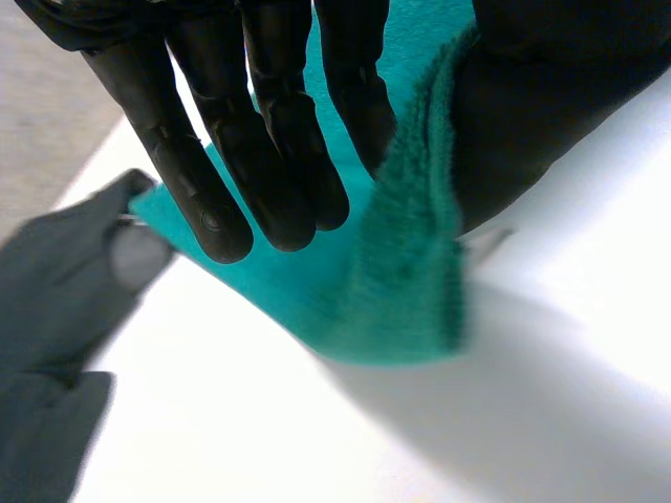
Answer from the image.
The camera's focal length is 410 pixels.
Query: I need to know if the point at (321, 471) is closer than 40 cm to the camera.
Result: Yes.
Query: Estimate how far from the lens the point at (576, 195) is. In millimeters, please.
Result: About 208 mm.
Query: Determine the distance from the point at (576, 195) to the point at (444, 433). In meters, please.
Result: Around 0.135 m.
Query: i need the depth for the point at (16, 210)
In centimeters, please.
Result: The point at (16, 210) sits about 64.9 cm away.
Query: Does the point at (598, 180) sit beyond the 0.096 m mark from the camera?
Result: Yes.
